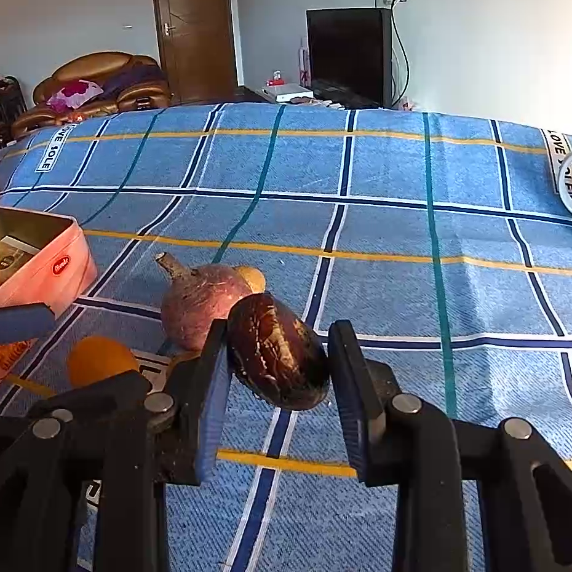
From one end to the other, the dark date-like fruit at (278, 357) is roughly 3.8 cm.
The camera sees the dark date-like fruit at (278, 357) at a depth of 9.9 cm.
